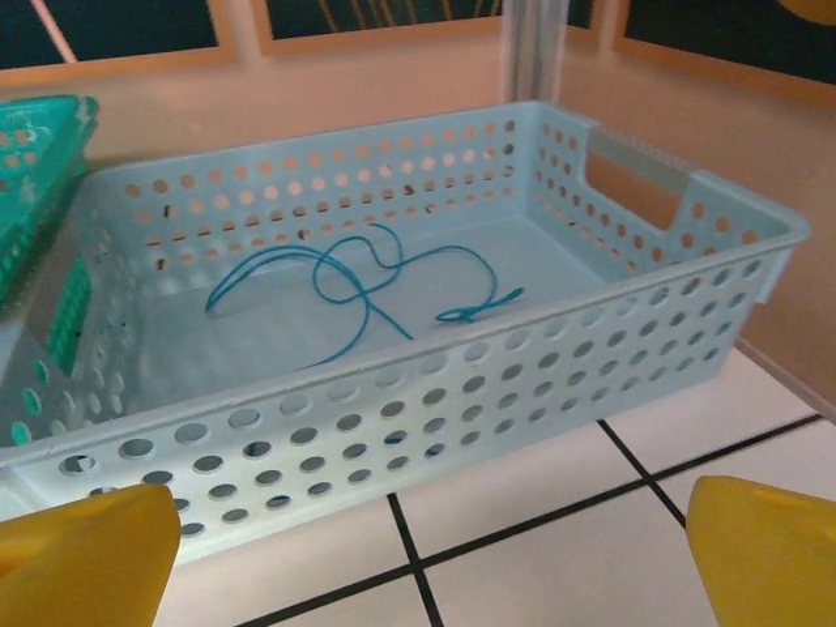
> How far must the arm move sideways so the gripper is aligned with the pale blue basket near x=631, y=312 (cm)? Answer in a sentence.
The left/right displacement of the pale blue basket near x=631, y=312 relative to the tool tip is 7.4cm to the right.
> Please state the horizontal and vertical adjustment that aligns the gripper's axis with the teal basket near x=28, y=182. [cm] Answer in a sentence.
The sideways and vertical offset from the gripper's axis to the teal basket near x=28, y=182 is 16.3cm to the left and 2.9cm up.
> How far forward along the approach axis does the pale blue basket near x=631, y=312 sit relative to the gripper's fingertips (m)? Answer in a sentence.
The along-axis distance from the fingertips to the pale blue basket near x=631, y=312 works out to 0.098m.
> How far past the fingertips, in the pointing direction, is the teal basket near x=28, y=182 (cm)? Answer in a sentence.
The approach-axis offset between the TCP and the teal basket near x=28, y=182 is 14.5cm.
